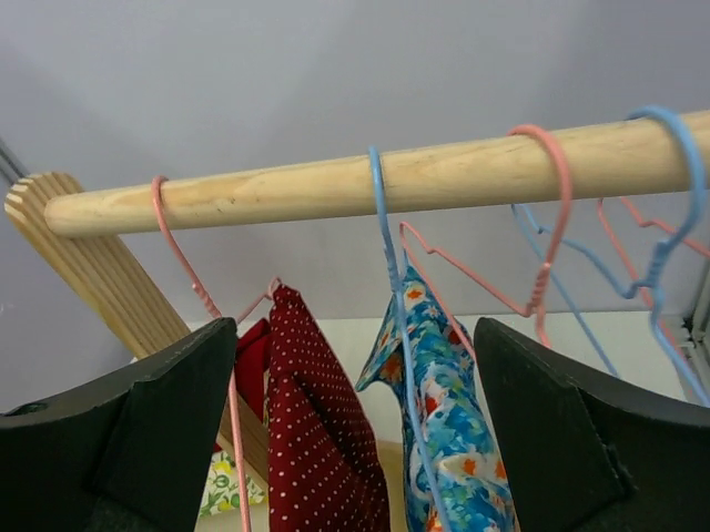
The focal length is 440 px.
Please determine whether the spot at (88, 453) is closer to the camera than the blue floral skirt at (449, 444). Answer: Yes
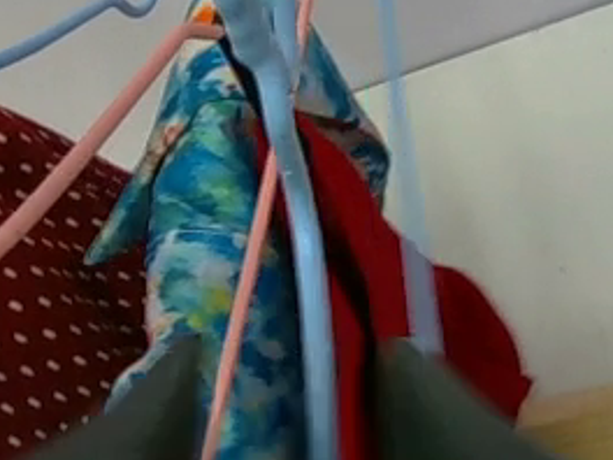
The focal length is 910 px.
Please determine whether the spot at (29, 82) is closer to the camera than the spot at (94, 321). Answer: No
